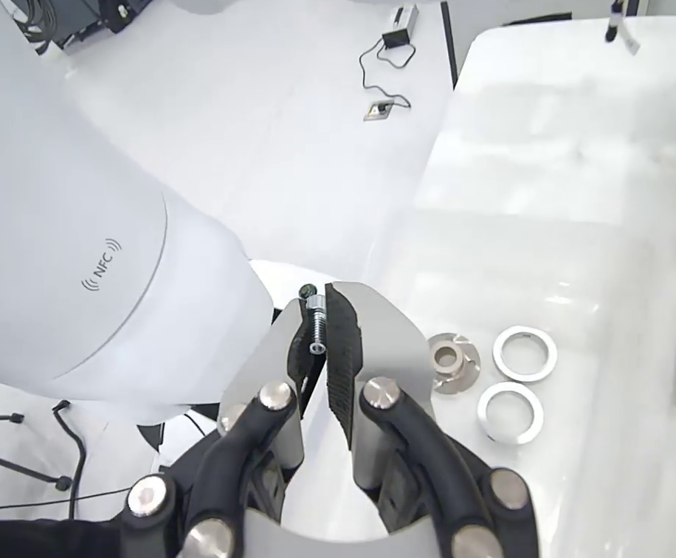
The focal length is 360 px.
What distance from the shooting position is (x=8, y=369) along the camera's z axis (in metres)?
0.23

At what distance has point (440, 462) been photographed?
0.221 feet

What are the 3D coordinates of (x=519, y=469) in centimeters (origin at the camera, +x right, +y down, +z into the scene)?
(14.1, 15.0, 25.7)

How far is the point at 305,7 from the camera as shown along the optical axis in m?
2.29

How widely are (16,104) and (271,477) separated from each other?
25.5 centimetres

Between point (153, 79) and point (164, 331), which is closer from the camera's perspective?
point (164, 331)

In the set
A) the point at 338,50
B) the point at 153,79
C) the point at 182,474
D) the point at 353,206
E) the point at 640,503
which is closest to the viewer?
the point at 182,474

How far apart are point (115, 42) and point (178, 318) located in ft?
14.47

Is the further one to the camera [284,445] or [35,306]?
[35,306]

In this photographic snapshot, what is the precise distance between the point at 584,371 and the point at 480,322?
94 millimetres

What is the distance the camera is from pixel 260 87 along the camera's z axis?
2043mm

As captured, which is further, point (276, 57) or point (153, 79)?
point (153, 79)

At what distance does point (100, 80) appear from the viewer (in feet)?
10.30

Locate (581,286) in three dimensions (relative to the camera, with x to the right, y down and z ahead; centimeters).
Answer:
(21.6, 0.7, 30.2)

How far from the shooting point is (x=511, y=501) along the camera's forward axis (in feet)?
0.20

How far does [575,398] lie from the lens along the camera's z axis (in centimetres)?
26.5

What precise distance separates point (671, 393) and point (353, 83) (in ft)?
5.98

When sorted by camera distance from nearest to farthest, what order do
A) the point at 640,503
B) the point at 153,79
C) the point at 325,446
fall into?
the point at 640,503, the point at 325,446, the point at 153,79

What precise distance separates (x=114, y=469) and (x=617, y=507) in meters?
1.57

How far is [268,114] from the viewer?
1.89 m

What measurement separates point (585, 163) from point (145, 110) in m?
2.84

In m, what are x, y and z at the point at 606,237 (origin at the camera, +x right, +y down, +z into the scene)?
(0.245, -0.039, 0.311)

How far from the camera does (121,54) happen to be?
127.00 inches
